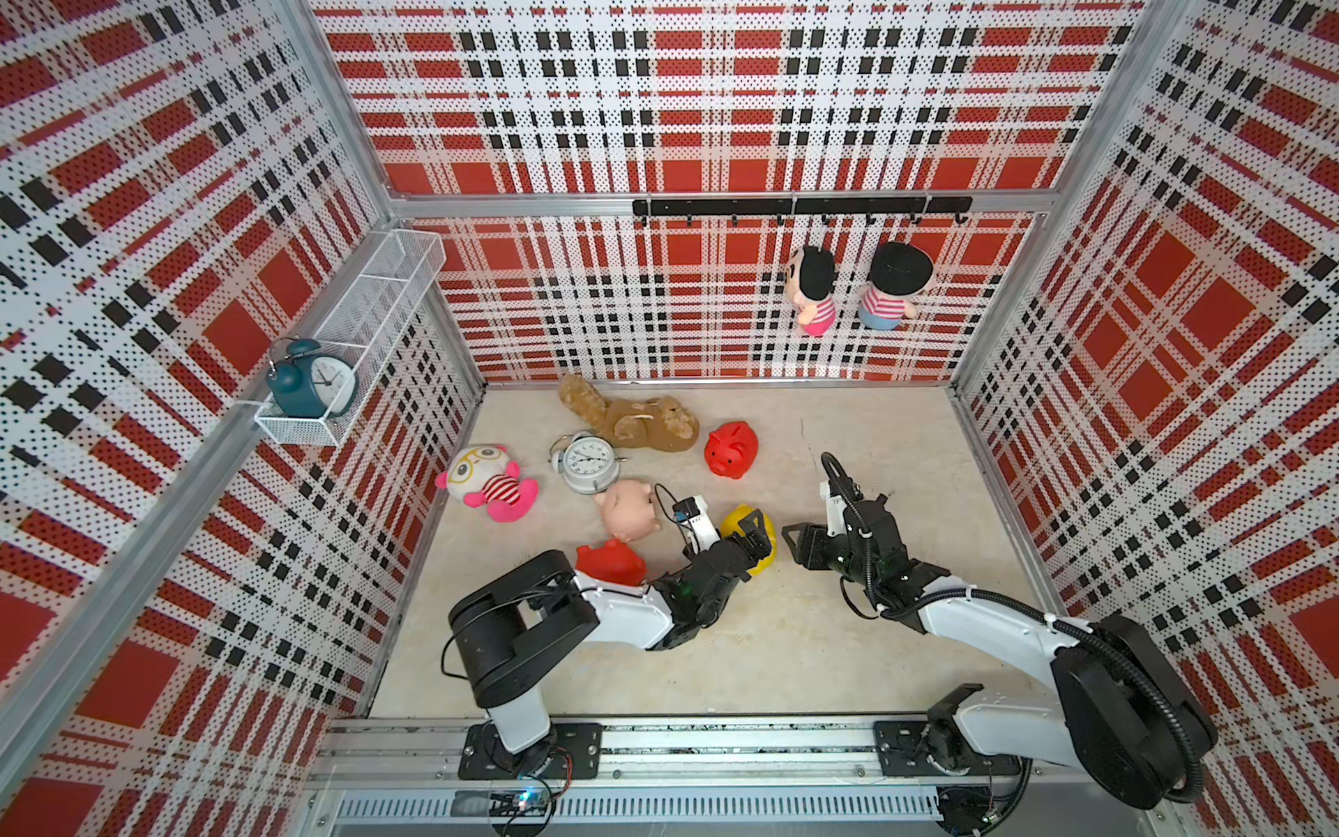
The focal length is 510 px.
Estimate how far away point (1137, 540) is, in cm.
78.3
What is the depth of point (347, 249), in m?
0.833
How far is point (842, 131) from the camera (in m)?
0.841
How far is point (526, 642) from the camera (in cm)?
46.1
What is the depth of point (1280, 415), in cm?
58.9
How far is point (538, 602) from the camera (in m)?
0.526
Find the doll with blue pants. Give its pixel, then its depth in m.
(898, 271), 0.941 m
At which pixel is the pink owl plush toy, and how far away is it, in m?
(482, 472), 0.991 m
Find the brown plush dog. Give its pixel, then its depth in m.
(657, 423), 1.040 m
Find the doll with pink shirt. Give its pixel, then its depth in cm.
(810, 270), 94.4 cm
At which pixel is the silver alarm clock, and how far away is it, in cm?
(586, 462), 104.7 cm
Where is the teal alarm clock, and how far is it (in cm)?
(306, 382), 62.3 cm
